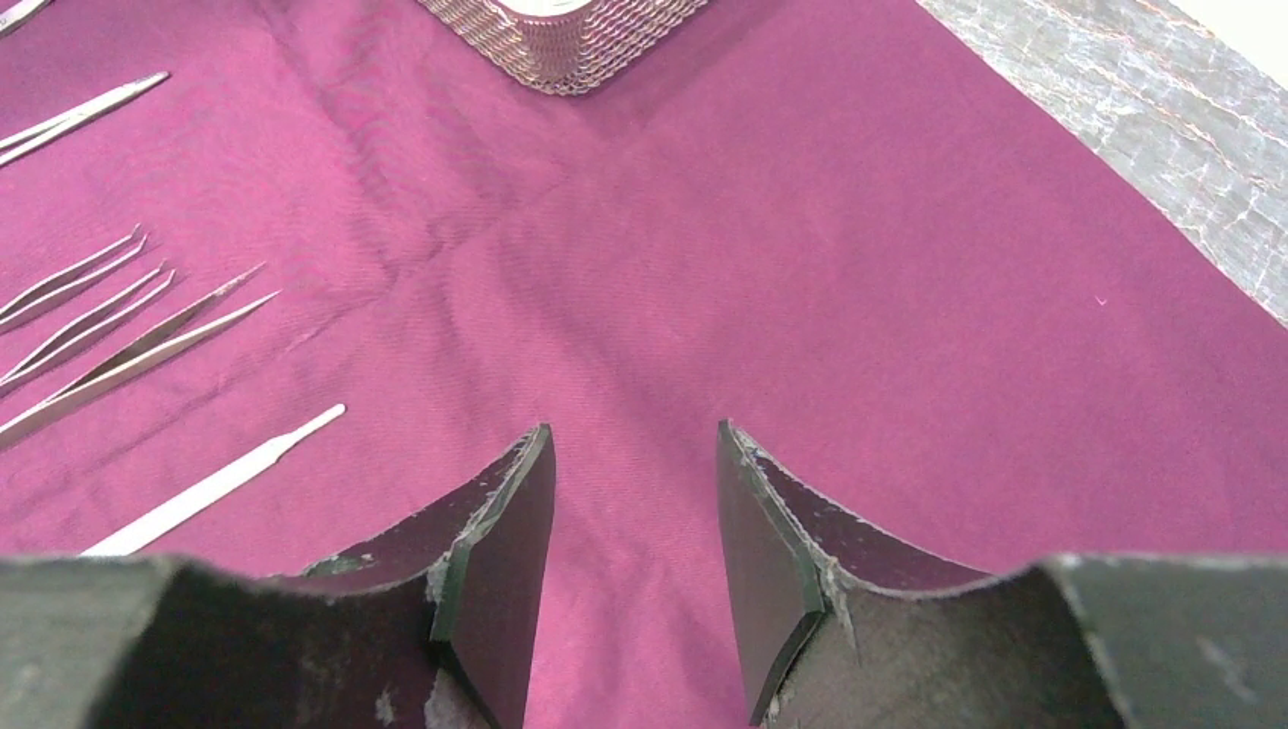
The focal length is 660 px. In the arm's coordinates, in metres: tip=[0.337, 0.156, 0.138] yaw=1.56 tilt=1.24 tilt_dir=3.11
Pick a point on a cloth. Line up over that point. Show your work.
Cloth: at (798, 242)
Spot straight below the gripper: (619, 515)
Error right in the picture: about 0.084 m
Error up in the picture: about 0.127 m
Picture right, in the arm's axes = (cos(yaw), sin(yaw)) = (cos(1.56), sin(1.56)) = (0.011, 1.000)
Picture up, in the arm's axes = (-sin(yaw), cos(yaw)) = (-1.000, 0.011)
Move = error right * picture right + error up * picture up = 0.084 * (0.011, 1.000) + 0.127 * (-1.000, 0.011) = (-0.126, 0.085) m
Target = tip + move = (0.337, 0.156) + (-0.126, 0.085) = (0.211, 0.241) m
Distance to move = sqrt((-0.126)^2 + 0.085^2) = 0.152 m
Lined up already (within 0.02 m)? 0.152 >= 0.02, so no
